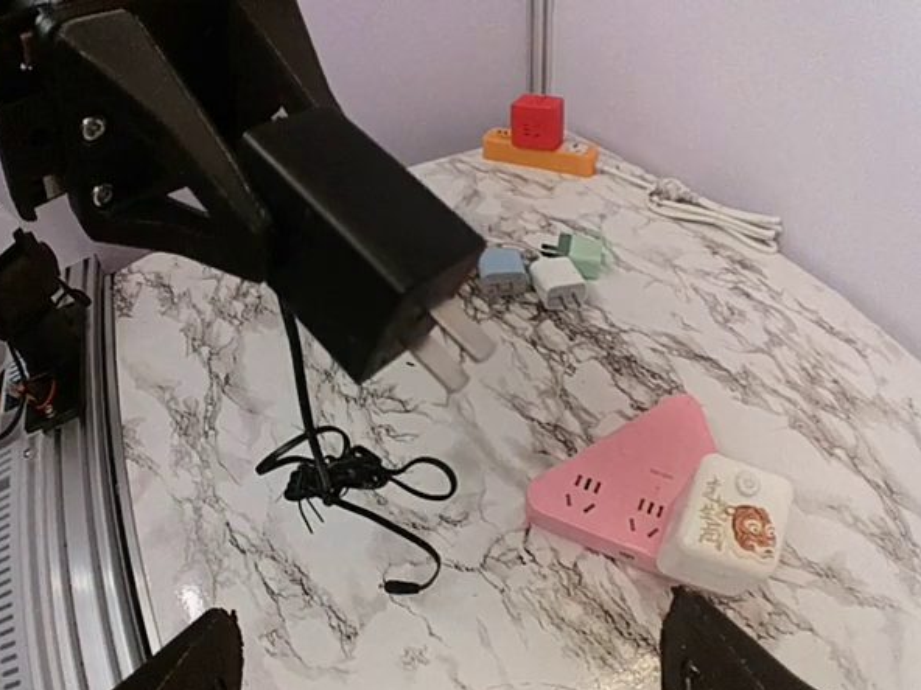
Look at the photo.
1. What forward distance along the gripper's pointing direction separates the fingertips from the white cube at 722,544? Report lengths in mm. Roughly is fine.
103 mm
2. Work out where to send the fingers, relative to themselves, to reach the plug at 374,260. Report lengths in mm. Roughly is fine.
12 mm left, 65 mm up, 28 mm forward
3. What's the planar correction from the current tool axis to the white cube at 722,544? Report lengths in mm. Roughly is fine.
136 mm right, 86 mm down
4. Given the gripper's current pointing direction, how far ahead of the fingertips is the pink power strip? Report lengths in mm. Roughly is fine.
180 mm
